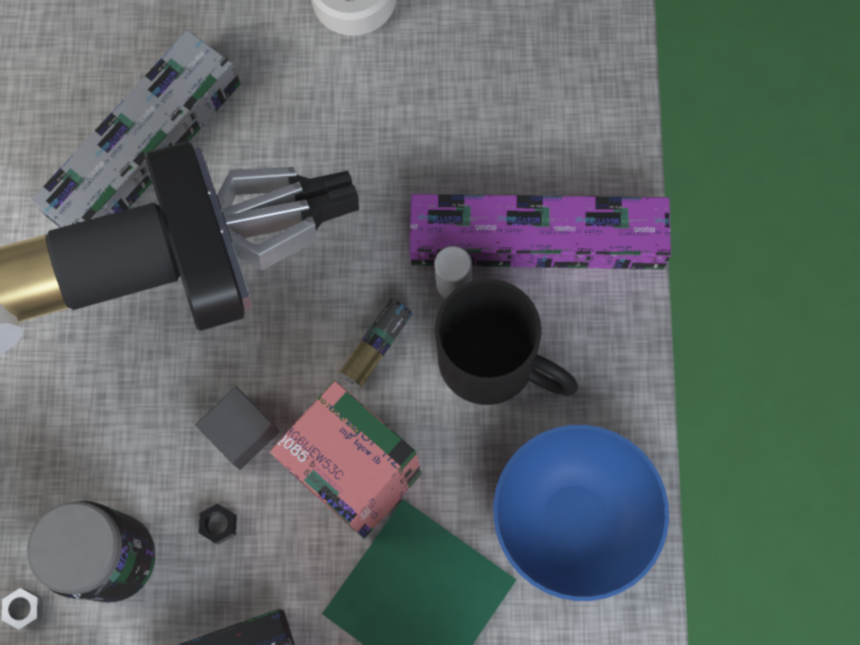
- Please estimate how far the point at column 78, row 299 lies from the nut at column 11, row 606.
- around 9.8 inches
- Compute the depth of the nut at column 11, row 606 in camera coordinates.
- around 36.9 inches
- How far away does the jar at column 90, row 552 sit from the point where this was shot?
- around 33.4 inches
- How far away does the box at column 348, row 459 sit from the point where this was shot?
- around 33.3 inches
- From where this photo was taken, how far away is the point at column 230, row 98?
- around 41.0 inches
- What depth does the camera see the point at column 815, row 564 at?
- around 71.9 inches
